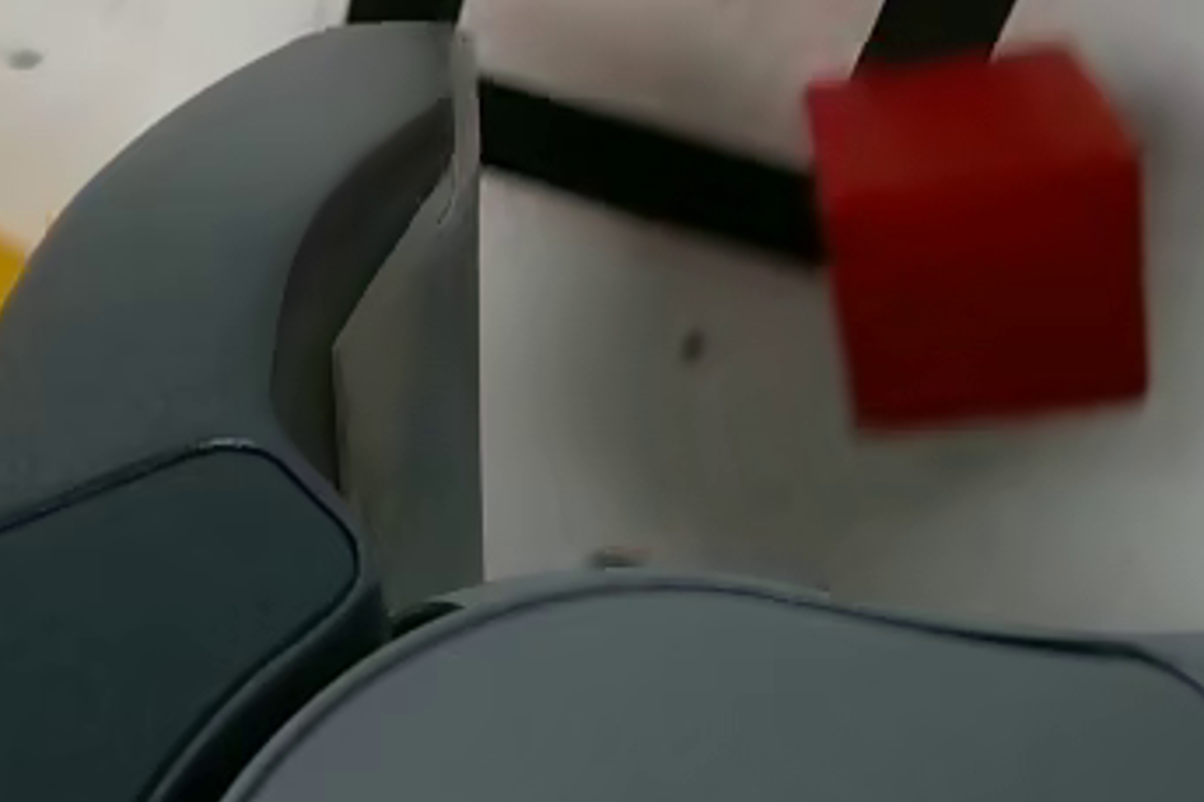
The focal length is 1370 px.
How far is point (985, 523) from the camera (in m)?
0.25
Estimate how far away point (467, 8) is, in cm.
21.9
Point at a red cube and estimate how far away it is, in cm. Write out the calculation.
Position in the image: (978, 176)
Opposite edges: (829, 258), (1142, 215)
Size in the image = √((1142 - 829)² + (258 - 215)²) = 316 px
True size ≈ 3.8 cm
Distance = focal length · true size / size in the image = 1370 · 3.8 / 316 = 16.5 cm
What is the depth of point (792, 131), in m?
0.22
